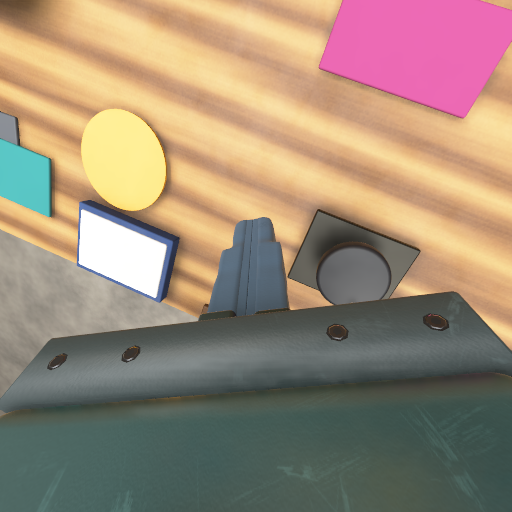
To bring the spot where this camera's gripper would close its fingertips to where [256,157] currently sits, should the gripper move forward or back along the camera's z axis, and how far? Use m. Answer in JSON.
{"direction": "forward", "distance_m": 0.116}

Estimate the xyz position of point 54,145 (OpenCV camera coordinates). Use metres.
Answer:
(-0.248, -0.136, 0.317)

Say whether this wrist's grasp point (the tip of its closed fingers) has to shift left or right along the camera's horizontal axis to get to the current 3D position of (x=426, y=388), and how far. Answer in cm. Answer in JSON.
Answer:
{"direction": "right", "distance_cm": 2.9}

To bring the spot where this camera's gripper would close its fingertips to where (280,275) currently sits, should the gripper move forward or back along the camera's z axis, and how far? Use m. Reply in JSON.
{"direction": "back", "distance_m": 0.053}

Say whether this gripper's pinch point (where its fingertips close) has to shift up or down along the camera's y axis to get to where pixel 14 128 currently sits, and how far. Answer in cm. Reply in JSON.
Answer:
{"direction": "up", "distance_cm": 14.3}

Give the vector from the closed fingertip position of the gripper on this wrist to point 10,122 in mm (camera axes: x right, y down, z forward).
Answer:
(-299, -149, 162)

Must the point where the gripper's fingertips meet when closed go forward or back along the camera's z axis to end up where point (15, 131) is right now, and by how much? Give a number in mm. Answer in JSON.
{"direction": "forward", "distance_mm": 165}

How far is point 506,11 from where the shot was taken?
187 mm

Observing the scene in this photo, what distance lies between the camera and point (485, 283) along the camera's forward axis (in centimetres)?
26.1

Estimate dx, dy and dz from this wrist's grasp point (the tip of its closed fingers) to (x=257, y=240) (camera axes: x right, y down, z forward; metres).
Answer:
(0.001, 0.006, -0.027)

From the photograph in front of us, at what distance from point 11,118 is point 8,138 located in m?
0.03

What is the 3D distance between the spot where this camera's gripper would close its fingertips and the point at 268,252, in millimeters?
41

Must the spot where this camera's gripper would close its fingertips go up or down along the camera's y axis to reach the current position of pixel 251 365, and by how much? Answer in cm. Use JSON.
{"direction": "down", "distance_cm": 3.7}

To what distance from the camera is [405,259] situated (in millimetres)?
261

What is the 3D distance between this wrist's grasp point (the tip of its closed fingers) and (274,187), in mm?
138

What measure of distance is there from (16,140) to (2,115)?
29mm

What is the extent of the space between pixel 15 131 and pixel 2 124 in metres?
0.02

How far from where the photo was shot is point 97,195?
12.93 inches

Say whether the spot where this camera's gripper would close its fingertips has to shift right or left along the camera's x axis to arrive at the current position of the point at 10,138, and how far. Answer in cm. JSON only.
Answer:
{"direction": "left", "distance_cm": 30.7}

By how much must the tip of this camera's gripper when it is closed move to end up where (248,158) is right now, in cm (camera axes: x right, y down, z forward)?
(-0.8, -8.9, 11.8)
